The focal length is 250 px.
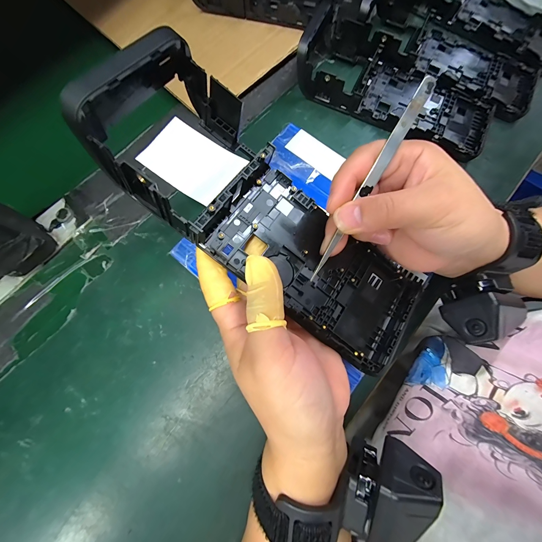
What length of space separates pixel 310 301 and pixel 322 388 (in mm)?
53

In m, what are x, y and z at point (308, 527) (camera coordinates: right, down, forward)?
(0.018, 0.125, 0.123)

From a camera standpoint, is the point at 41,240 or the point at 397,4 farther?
the point at 397,4

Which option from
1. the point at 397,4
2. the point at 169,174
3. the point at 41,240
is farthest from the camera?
the point at 397,4

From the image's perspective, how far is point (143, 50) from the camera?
0.12 meters

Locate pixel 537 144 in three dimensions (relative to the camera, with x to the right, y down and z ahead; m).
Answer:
(0.302, -0.143, 0.285)

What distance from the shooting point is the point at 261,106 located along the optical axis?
28.4 cm

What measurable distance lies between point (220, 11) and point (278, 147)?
189 mm

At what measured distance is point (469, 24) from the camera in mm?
318

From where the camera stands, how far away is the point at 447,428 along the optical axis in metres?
0.17

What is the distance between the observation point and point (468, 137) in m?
0.28

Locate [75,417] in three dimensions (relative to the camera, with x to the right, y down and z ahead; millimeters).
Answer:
(-164, 123, 211)

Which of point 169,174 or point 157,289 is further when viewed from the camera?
point 169,174

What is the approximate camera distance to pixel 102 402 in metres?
0.21

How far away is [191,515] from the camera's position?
19.8 cm

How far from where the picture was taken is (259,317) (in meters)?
0.12

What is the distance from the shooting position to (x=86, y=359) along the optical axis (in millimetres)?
222

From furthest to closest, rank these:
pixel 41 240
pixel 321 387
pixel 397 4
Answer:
1. pixel 397 4
2. pixel 41 240
3. pixel 321 387

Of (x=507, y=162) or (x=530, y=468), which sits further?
(x=507, y=162)

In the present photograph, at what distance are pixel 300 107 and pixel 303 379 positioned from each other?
0.29 m

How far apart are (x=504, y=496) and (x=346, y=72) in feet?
1.31

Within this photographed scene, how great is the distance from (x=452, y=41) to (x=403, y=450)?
445 mm

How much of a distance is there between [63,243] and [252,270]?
0.22m
